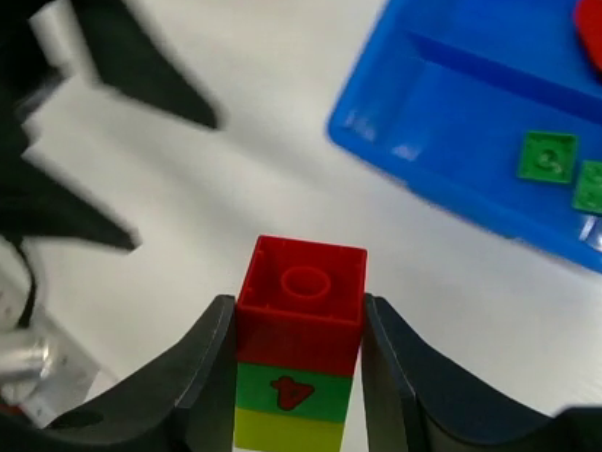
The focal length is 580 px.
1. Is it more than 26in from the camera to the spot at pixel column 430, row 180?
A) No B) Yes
A)
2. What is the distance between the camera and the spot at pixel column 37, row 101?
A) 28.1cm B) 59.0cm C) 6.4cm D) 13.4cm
A)
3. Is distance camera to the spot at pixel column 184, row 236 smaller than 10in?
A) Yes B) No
B)
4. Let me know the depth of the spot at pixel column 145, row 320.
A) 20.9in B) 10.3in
A)
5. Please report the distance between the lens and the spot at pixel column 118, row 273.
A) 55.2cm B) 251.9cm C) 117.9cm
A)
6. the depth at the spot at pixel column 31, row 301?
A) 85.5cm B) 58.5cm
B)
